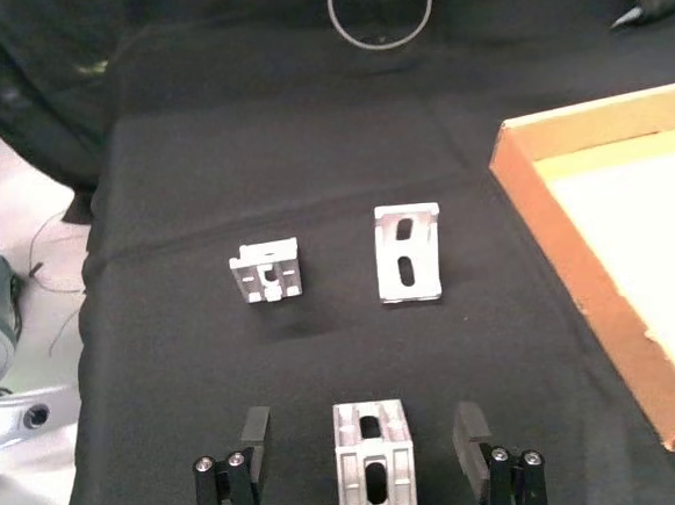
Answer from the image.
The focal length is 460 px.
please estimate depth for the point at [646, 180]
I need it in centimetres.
Looks like 31.6 centimetres.

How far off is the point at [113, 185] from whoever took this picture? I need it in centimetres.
I'd estimate 32.7 centimetres.

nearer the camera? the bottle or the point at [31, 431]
I don't see the bottle anywhere in the frame.

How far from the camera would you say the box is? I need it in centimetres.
The depth is 25.5 centimetres.

